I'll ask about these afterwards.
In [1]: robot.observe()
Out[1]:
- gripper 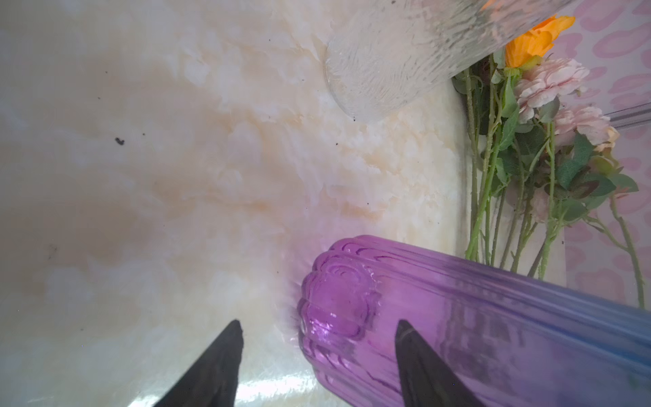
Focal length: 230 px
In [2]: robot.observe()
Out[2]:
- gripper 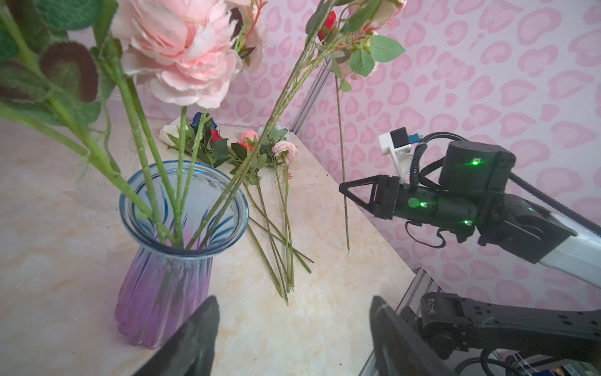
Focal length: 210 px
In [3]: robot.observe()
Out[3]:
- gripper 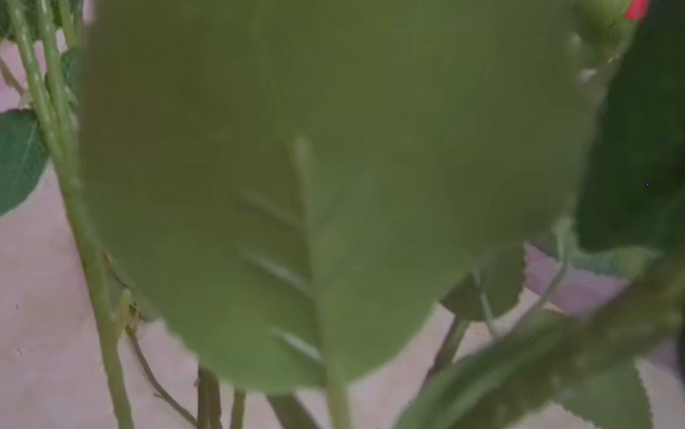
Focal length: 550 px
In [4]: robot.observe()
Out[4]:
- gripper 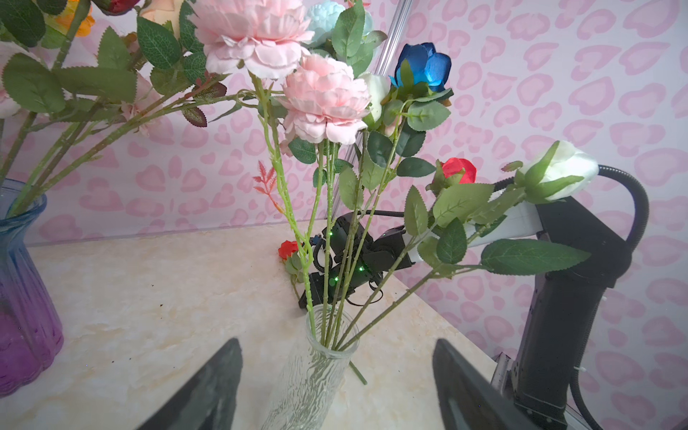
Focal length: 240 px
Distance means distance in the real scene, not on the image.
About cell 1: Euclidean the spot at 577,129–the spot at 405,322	43.0 cm
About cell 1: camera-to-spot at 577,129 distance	32.2 cm
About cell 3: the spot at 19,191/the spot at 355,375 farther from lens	the spot at 19,191
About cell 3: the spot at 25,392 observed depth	42.3 cm
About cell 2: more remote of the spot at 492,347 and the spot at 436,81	the spot at 436,81
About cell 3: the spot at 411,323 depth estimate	7.9 cm
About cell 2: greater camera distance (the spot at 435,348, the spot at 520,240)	the spot at 435,348
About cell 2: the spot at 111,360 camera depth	24.9 cm
